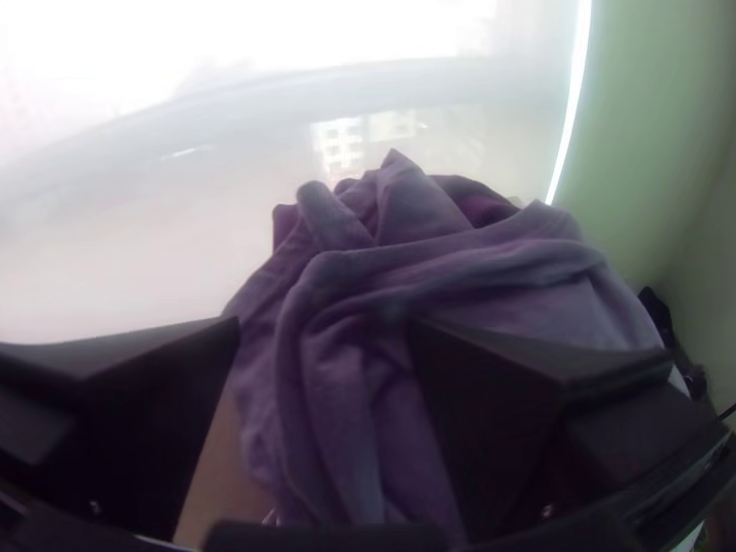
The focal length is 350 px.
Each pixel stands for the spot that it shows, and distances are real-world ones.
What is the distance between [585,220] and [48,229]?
38.58 inches

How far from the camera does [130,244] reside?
16.86 inches

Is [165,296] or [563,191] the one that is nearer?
[165,296]

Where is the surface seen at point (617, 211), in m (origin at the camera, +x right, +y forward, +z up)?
(0.570, 0.636, 0.123)

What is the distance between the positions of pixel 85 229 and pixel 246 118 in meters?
0.306

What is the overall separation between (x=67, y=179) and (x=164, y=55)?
0.229 meters

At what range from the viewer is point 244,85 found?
32.2cm

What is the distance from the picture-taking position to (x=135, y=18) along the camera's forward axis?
22.9cm

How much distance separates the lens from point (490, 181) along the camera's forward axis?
1.636 ft

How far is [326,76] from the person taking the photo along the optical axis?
33.7cm

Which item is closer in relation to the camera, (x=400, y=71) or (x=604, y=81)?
(x=400, y=71)

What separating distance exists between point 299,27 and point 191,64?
0.123 meters

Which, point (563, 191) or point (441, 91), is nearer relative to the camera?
point (441, 91)

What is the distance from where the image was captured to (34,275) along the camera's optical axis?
1.335 ft

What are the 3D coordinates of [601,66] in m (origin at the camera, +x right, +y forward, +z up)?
(0.374, 0.377, 0.298)

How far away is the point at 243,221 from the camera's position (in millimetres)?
453

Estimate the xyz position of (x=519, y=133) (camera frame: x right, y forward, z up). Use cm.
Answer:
(22.7, 44.8, 19.8)

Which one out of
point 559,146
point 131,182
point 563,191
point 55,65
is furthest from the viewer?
point 563,191

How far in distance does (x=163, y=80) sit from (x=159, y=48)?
38mm

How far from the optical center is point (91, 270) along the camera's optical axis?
1.422 feet

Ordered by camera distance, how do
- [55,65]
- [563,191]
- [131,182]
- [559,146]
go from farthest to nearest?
[563,191] > [559,146] > [131,182] > [55,65]

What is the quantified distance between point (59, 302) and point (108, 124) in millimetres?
362

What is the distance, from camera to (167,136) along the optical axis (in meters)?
0.339
